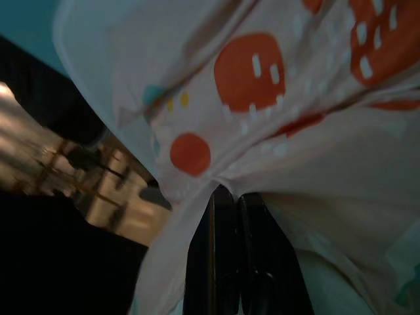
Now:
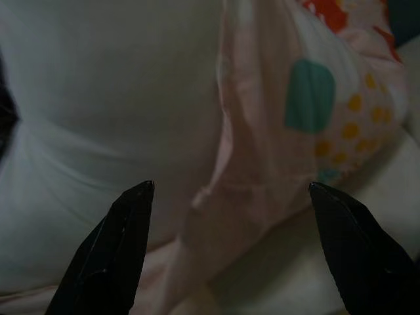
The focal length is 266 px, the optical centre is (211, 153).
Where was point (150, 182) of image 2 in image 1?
on the gripper
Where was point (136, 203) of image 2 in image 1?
on the gripper
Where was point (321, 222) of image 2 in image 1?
on the gripper
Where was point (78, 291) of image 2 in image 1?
on the gripper
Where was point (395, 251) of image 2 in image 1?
on the gripper
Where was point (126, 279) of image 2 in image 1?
on the gripper
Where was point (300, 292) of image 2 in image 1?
out of view
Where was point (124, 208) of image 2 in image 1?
on the gripper
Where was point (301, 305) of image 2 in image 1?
out of view
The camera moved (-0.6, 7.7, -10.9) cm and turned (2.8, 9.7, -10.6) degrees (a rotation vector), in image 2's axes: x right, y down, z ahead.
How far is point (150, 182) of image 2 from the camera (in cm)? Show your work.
In image 1: it moves with the camera, so can't triangulate
Estimated depth ~ 11.1 cm
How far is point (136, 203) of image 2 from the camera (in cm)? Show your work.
In image 1: it moves with the camera, so can't triangulate
Estimated depth ~ 9.0 cm
